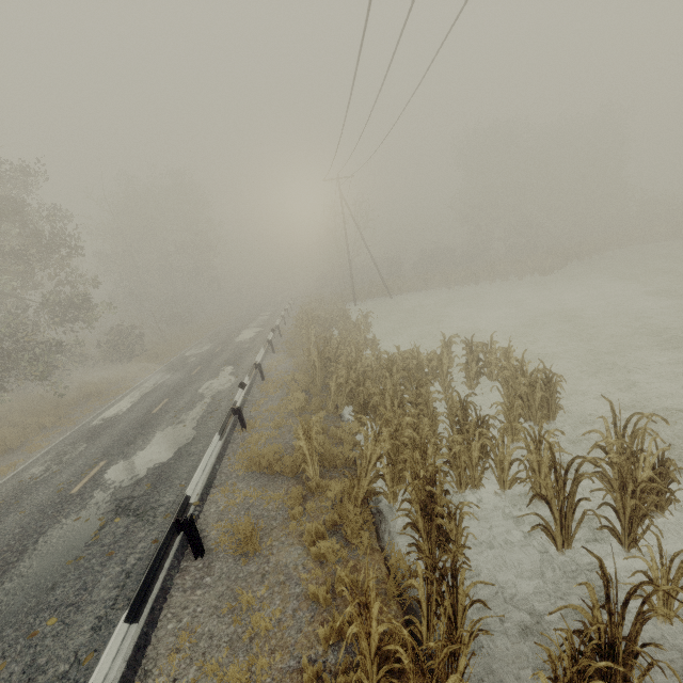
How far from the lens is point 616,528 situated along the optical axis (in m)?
5.19

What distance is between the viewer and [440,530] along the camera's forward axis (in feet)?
17.7

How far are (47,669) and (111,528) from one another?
2840mm

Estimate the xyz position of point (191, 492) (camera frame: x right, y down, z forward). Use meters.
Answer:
(-3.10, 3.12, 7.06)

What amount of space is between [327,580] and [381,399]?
4.81 metres

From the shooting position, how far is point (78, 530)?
747 cm

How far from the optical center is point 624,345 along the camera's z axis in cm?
1292

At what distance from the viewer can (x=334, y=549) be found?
5.59 meters

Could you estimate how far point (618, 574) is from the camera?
4984 millimetres

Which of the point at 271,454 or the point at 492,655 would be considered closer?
the point at 492,655

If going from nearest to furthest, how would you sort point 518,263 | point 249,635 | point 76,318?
point 249,635
point 76,318
point 518,263

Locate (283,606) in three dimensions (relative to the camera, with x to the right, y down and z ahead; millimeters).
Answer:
(-874, 3986, 5133)

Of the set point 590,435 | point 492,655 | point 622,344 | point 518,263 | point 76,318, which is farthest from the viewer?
point 518,263

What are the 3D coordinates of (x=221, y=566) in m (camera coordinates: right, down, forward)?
(-2.15, 4.01, 6.10)

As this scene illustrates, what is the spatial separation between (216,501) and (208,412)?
5587mm

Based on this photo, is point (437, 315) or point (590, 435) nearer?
point (590, 435)

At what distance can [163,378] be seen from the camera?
1956cm

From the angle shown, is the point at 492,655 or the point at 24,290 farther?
the point at 24,290

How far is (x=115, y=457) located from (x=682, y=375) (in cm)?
1730

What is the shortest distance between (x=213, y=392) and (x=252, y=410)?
11.2 feet
